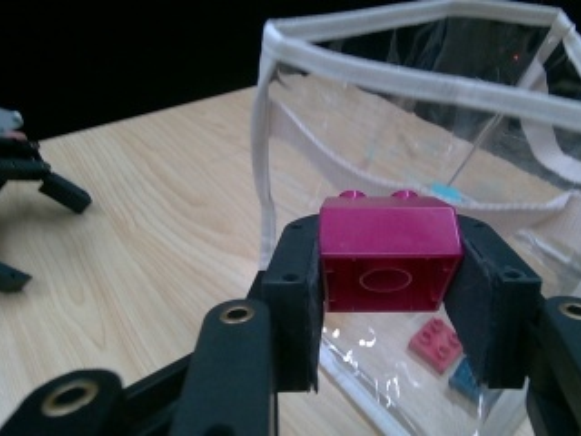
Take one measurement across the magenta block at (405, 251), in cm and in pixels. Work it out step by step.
Actual size ≈ 3.2 cm
Endpoints: (320, 251), (462, 251)
Size in pixels = 462 − 320 = 142 px
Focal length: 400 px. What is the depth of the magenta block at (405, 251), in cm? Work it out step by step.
Depth = focal length × actual size / size in pixels = 400 × 3.2 / 142 = 9.0 cm
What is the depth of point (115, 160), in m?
0.44
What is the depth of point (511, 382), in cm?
7.8
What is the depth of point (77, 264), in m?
0.33
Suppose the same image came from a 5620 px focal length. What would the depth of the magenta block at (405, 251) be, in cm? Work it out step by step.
Depth = focal length × actual size / size in pixels = 5620 × 3.2 / 142 = 126.6 cm
